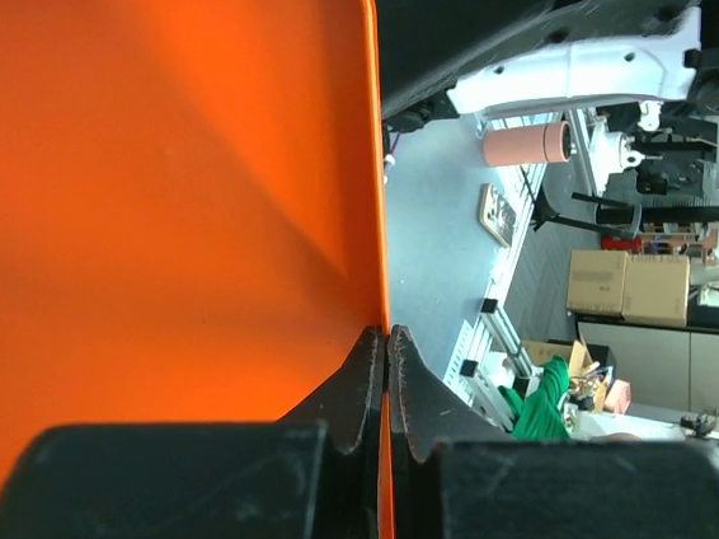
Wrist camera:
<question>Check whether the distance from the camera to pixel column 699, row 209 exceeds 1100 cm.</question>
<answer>No.</answer>
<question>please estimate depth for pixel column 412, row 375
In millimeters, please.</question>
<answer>102</answer>
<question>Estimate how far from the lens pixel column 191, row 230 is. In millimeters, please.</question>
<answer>138</answer>
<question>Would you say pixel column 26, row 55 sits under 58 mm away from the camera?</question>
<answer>No.</answer>
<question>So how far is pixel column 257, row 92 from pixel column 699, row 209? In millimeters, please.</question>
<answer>5181</answer>
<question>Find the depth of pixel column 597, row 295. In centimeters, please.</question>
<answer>428.2</answer>
